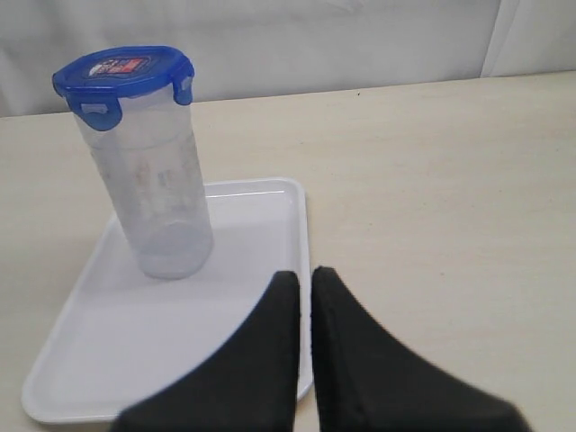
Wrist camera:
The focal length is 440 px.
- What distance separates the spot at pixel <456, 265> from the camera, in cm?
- Somewhere near 36.2 centimeters.
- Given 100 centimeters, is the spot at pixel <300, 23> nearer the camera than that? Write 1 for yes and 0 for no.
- 1
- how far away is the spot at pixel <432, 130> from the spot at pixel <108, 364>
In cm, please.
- Best guess: 43.9 centimeters.
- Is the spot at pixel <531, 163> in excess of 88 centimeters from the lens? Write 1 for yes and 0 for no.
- 0
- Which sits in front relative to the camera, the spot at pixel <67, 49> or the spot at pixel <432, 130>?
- Looks like the spot at pixel <432, 130>.
